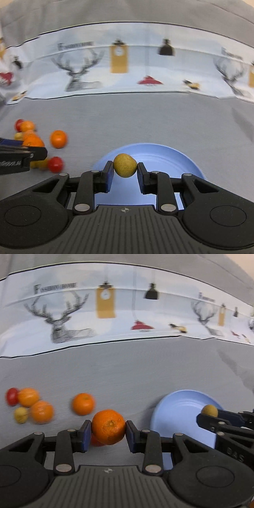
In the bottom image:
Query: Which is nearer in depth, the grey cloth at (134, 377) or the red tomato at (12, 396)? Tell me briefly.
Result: The red tomato sits closer.
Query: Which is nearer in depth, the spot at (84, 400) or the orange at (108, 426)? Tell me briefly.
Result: The orange at (108, 426) sits closer.
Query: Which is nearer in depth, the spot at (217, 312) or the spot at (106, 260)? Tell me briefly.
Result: The spot at (106, 260) sits closer.
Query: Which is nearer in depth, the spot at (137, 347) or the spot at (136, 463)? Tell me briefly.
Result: The spot at (136, 463) sits closer.
